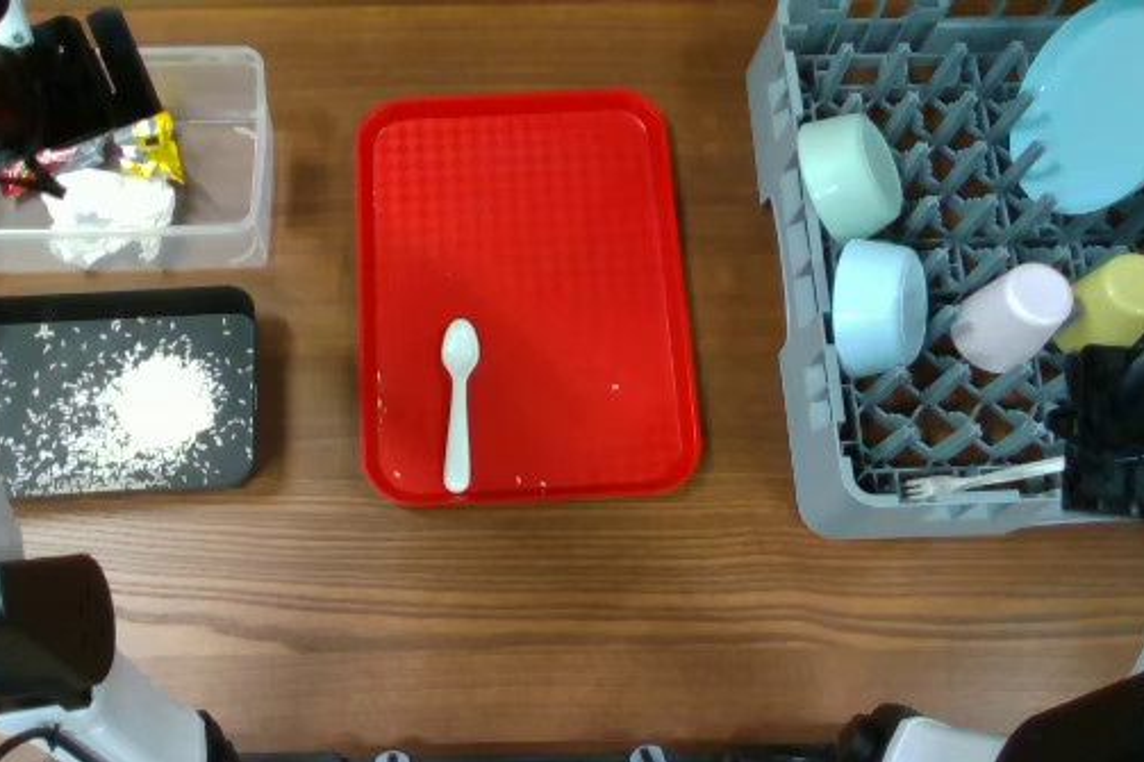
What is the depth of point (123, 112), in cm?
62.9
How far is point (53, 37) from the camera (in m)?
0.599
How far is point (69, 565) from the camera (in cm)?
47.5
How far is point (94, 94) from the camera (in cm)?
60.7
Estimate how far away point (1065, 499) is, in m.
0.685
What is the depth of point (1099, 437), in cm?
66.3
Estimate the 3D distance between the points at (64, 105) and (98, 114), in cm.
2.0
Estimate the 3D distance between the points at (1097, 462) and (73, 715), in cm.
62.7
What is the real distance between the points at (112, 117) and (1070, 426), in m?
0.641
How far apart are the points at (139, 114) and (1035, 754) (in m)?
0.588
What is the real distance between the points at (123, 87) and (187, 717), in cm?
39.8
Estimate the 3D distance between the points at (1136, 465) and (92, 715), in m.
0.640
